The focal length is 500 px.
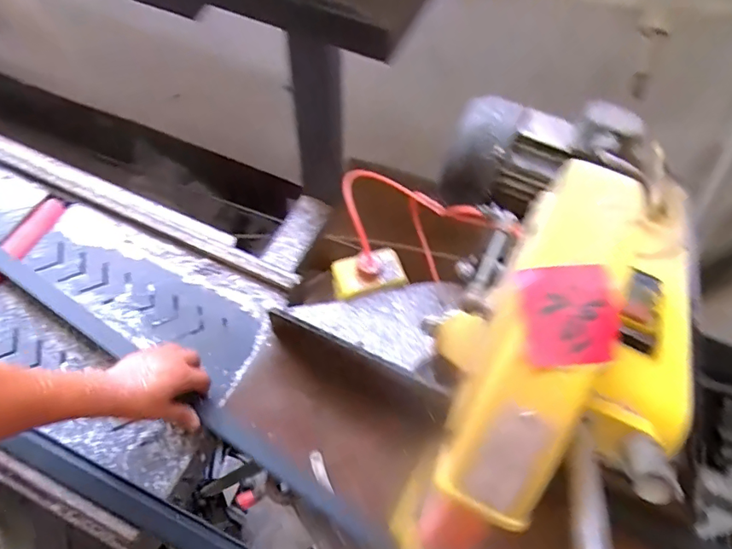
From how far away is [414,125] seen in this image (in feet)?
3.753

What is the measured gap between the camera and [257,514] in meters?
1.149

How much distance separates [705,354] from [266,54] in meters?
1.274

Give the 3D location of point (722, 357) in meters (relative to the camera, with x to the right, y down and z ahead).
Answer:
(0.846, 0.198, 1.196)

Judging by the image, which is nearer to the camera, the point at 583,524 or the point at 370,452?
the point at 583,524

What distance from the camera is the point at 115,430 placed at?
0.650m

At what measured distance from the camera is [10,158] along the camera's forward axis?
84.9cm

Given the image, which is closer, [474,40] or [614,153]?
[614,153]

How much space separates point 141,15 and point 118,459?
0.897 metres

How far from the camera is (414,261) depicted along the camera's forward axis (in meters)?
1.194

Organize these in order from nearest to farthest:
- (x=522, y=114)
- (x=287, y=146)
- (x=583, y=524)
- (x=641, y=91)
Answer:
1. (x=583, y=524)
2. (x=522, y=114)
3. (x=641, y=91)
4. (x=287, y=146)

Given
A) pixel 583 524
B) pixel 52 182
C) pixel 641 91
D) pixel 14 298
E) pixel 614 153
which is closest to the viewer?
pixel 583 524

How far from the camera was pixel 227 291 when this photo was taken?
2.455ft

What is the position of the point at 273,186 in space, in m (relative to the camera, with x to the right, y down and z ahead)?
(-0.294, -0.281, 1.602)

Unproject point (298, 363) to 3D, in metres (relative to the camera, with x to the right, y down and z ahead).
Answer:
(-0.093, 0.122, 0.687)

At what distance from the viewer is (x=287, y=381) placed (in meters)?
0.679

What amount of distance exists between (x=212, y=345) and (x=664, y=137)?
2.241ft

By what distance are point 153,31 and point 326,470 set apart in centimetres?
100.0

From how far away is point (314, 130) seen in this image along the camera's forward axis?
78.1cm

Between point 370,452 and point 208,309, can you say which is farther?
point 208,309

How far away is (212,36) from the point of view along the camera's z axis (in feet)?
3.585

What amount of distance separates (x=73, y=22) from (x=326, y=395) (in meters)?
1.072

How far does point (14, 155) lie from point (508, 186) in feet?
2.691
